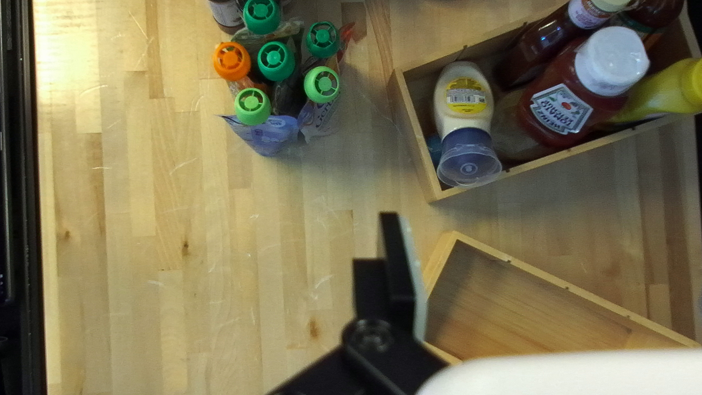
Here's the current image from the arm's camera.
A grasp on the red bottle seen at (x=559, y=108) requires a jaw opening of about 7.1 cm.
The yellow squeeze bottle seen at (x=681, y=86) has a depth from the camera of 47.6 cm.
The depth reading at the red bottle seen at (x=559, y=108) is 52.0 cm.
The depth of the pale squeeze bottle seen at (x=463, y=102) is 57.1 cm.
